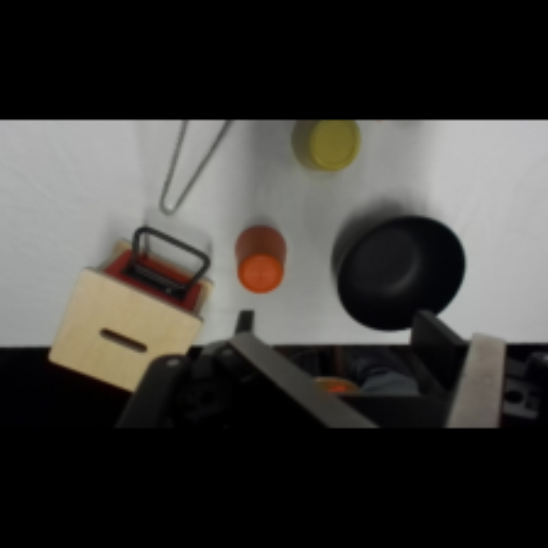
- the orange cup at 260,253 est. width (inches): 2.4
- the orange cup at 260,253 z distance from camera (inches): 14.7
